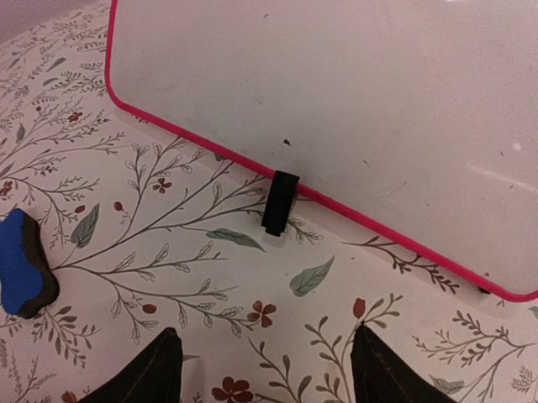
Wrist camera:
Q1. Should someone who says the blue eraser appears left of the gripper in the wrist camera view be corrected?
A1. no

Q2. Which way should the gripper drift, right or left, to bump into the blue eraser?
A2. left

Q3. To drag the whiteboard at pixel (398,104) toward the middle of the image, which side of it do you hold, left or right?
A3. left

